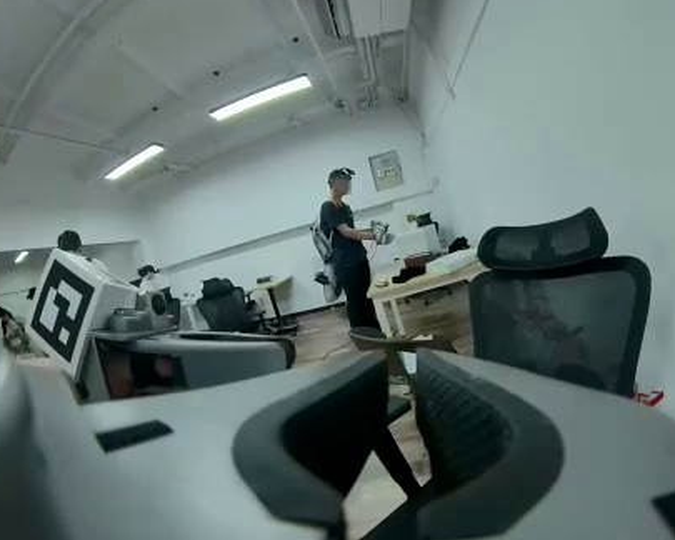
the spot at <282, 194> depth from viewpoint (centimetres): 401
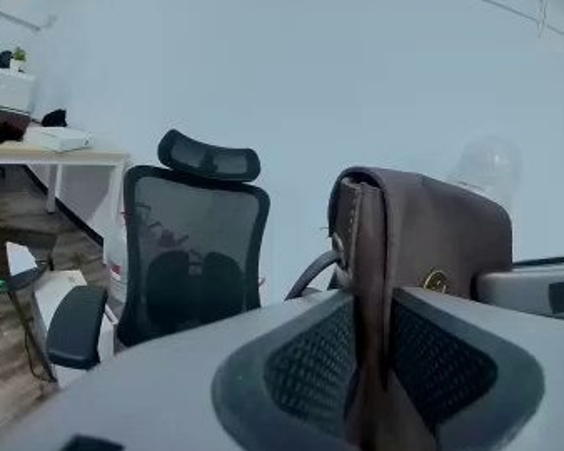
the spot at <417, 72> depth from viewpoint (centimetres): 89
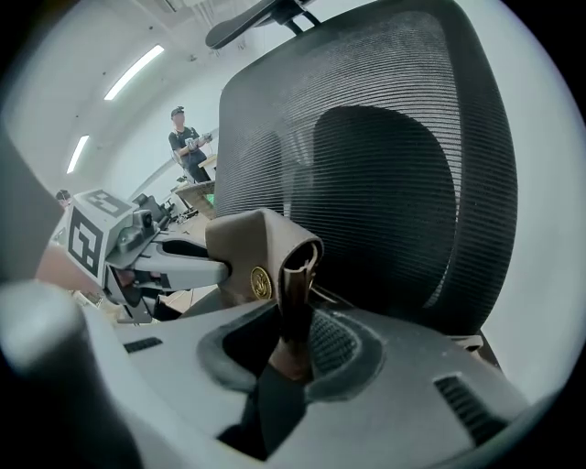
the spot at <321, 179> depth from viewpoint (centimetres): 14
